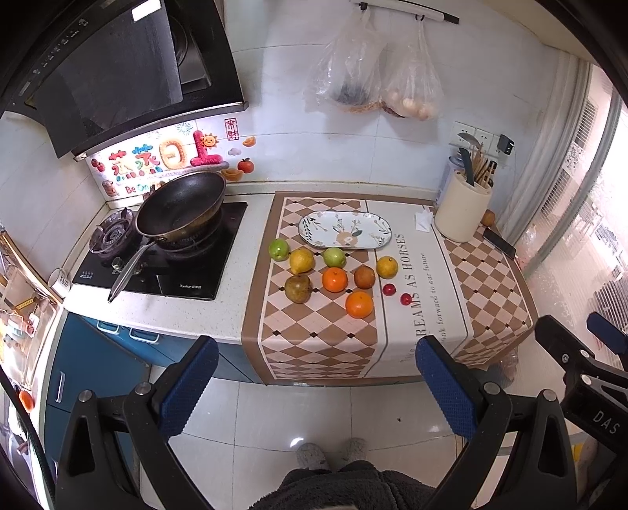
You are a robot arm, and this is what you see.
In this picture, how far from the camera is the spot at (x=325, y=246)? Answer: 65.9 cm
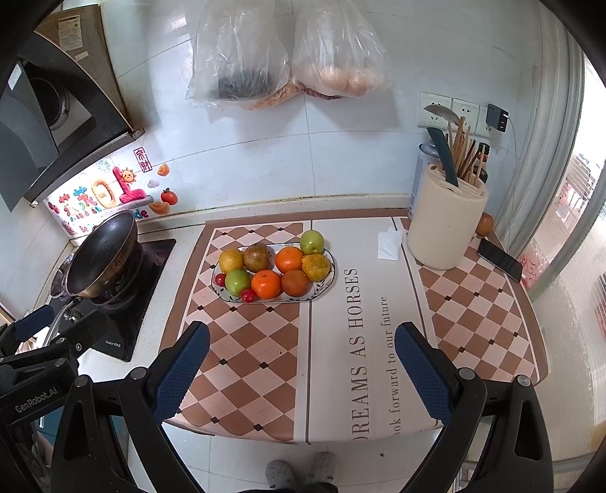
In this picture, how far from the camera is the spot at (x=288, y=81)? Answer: 35.2 cm
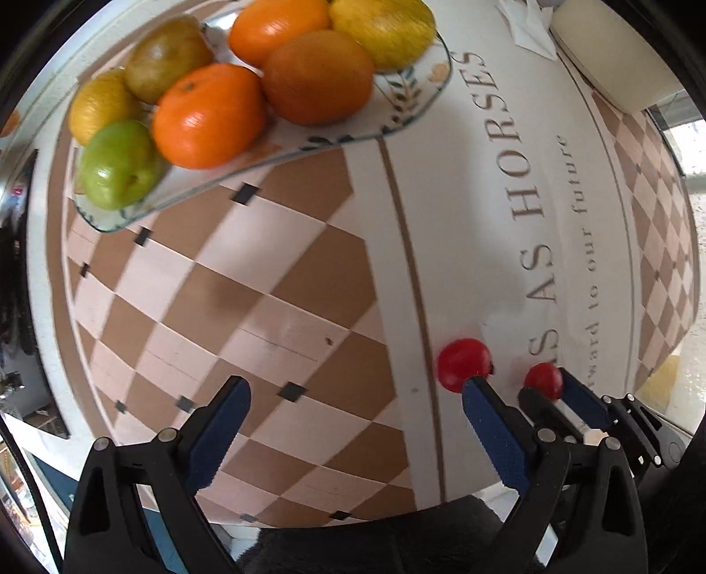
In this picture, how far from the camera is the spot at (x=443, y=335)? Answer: 15.0 cm
